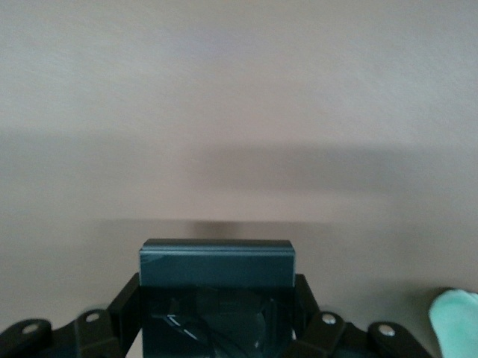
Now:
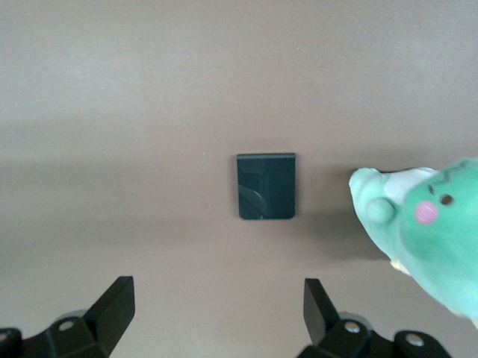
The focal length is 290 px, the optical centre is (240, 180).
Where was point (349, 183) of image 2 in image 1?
[429, 314]
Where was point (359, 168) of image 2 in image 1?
[449, 289]
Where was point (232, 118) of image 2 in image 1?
[251, 193]
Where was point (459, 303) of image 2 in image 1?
out of view
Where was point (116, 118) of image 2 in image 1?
[23, 174]
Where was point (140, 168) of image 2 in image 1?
[66, 266]
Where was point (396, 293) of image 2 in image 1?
out of view
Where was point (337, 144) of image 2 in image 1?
[421, 248]
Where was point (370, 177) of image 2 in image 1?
out of view
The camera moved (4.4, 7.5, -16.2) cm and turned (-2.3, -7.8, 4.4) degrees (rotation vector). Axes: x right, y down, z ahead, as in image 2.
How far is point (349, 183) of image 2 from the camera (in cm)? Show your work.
Match in image 1: (429, 314)
Lens distortion: small
Corrected for the turn = (429, 314) rotated by (2.3, 7.8, -4.4) degrees = (498, 296)
Parallax in x = 498 - 349 = 149 px
Pixels from centre = 498 - 240 = 258 px
Depth = (focal length · move right - pixels from centre · move ahead) / parallax = (290 · 4.4 - 258 · (-16.2)) / 149 = (1276 - (-4179.6)) / 149 = 5455.6 / 149 = 36.6 cm
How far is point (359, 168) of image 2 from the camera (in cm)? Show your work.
Match in image 1: (449, 289)
Lens distortion: small
Corrected for the turn = (449, 289) rotated by (2.3, 7.8, -4.4) degrees = (521, 269)
Parallax in x = 521 - 359 = 162 px
Pixels from centre = 521 - 240 = 281 px
Depth = (focal length · move right - pixels from centre · move ahead) / parallax = (290 · 4.4 - 281 · (-16.2)) / 162 = (1276 - (-4552.2)) / 162 = 5828.2 / 162 = 36.0 cm
